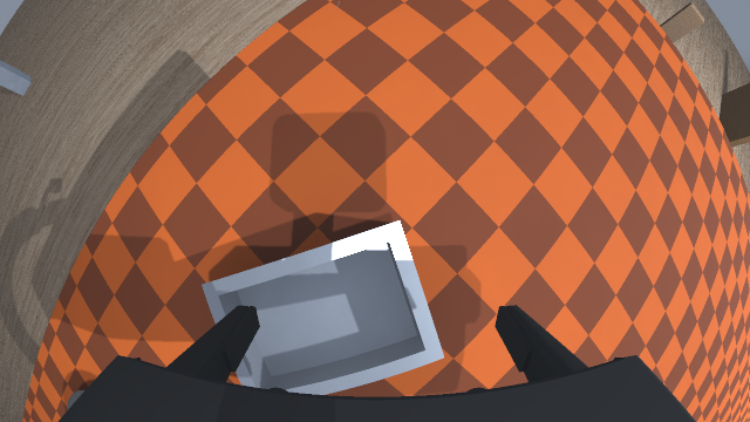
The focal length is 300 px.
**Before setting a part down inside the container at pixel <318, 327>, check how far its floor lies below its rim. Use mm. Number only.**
21

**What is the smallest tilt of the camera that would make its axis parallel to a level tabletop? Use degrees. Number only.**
85

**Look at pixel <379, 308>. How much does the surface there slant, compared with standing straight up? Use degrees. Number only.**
90

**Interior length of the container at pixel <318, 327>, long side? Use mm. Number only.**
81

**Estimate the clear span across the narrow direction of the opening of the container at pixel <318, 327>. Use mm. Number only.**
51

